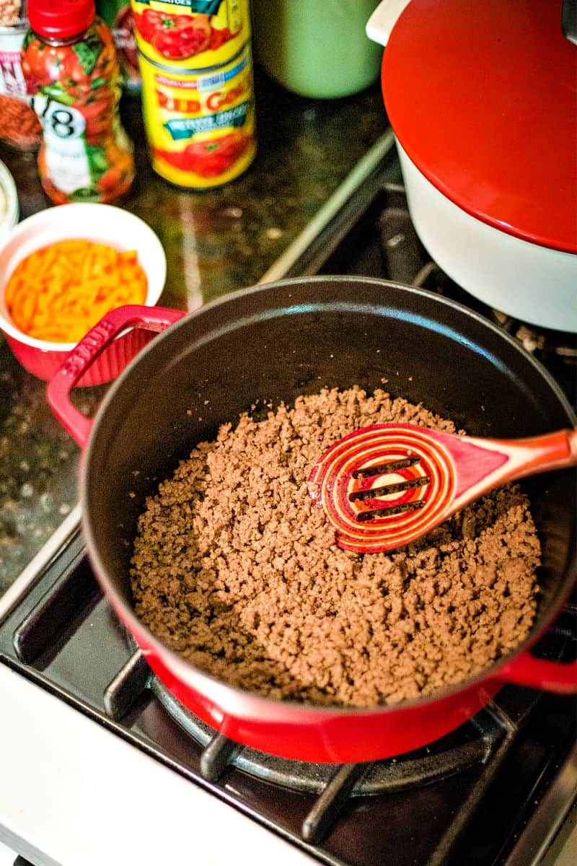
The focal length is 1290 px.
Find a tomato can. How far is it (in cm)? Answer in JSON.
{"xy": [200, 120], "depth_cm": 98.9}
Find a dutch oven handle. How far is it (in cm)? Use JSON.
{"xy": [91, 352], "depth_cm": 80.0}
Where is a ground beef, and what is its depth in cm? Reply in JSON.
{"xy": [311, 589], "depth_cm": 82.1}
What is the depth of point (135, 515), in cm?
85.5
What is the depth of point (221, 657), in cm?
78.9
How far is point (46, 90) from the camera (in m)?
0.952
